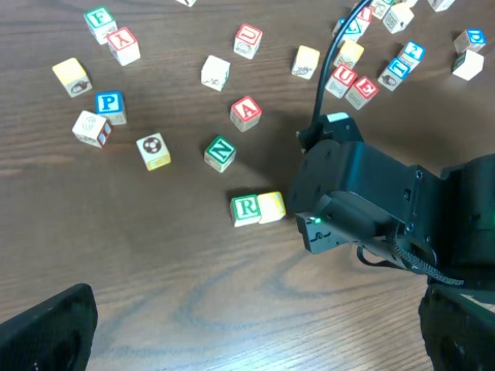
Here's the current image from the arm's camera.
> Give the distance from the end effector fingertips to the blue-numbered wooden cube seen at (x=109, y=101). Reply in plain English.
The gap is 0.380 metres.
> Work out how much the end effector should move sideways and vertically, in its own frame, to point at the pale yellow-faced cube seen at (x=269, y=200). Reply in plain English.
It's 0.018 metres right and 0.120 metres down.
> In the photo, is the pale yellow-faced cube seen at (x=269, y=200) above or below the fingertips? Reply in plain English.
In the photo, the pale yellow-faced cube seen at (x=269, y=200) is above the fingertips.
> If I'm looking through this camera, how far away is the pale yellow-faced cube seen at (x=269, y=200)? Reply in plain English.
0.402 metres.
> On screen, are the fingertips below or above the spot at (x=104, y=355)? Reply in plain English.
The fingertips appear above the spot at (x=104, y=355) in the image.
